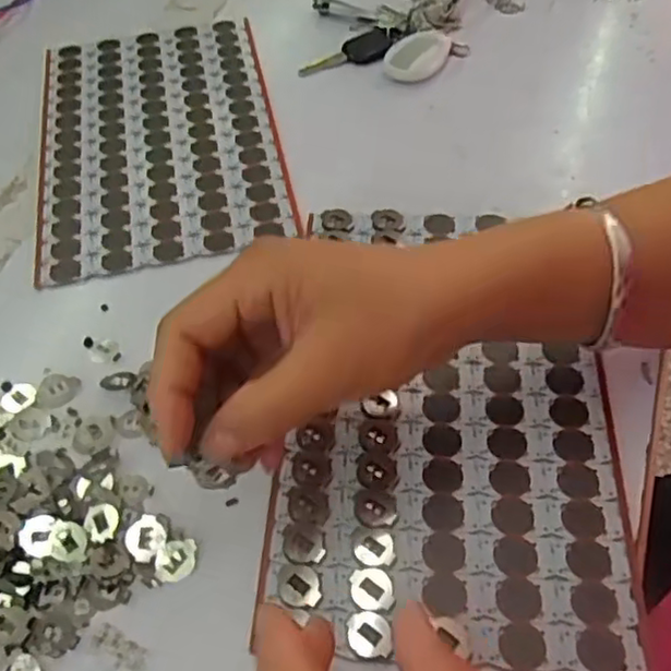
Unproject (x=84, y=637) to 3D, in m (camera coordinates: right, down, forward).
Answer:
(-0.103, 0.124, 0.288)

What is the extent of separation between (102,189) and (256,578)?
27.5 centimetres

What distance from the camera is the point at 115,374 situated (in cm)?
36.6

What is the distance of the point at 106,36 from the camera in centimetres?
56.7

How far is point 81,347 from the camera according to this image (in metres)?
0.38

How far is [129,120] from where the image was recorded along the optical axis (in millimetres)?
499

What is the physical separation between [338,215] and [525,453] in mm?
180

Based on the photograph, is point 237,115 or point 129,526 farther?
point 237,115

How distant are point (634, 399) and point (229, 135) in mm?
306

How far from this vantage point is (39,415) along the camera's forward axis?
1.160ft

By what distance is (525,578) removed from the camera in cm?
29.2

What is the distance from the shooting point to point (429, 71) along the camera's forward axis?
505mm

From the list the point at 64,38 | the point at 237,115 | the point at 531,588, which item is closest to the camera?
the point at 531,588

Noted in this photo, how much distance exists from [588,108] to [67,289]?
13.99 inches

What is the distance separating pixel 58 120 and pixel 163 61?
0.09 metres

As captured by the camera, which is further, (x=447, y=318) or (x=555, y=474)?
(x=555, y=474)

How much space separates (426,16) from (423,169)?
6.50 inches

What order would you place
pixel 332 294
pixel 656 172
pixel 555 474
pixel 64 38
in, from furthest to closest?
pixel 64 38, pixel 656 172, pixel 555 474, pixel 332 294

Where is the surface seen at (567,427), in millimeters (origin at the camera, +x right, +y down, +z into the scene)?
(110, 43, 335)

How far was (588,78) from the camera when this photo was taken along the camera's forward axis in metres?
0.50

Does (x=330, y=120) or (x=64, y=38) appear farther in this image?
(x=64, y=38)

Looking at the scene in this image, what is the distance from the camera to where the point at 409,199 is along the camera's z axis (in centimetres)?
43.3

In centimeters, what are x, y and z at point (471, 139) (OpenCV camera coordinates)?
(8.6, -12.4, 45.4)
